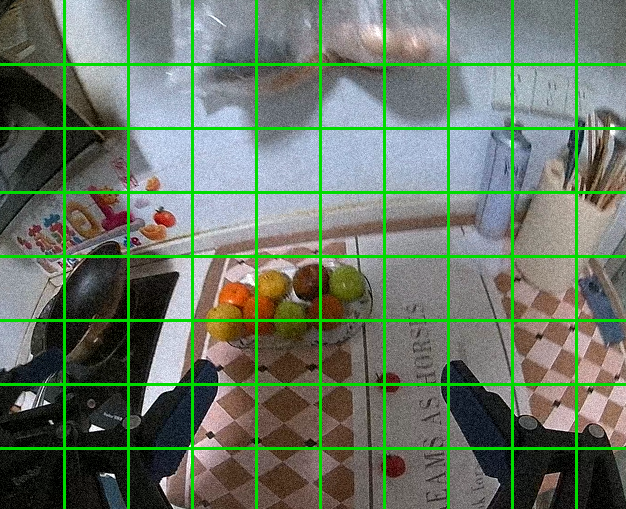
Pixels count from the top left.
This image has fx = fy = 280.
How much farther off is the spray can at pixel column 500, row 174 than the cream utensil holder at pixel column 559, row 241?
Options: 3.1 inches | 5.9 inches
3.1 inches
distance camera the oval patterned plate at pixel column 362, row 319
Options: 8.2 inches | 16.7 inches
16.7 inches
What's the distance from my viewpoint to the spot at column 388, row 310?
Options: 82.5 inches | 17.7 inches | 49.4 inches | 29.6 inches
17.7 inches
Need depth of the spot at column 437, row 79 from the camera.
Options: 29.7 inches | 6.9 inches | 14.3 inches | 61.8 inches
14.3 inches
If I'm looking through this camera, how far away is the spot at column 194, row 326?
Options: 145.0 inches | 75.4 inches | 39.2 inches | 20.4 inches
20.4 inches
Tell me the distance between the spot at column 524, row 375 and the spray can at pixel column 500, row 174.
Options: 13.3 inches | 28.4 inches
13.3 inches
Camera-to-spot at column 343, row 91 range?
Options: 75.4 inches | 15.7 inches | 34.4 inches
15.7 inches
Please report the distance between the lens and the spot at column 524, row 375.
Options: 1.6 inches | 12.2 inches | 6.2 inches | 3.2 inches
12.2 inches
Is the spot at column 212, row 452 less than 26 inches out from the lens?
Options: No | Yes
Yes
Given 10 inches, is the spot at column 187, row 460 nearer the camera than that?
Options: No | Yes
No
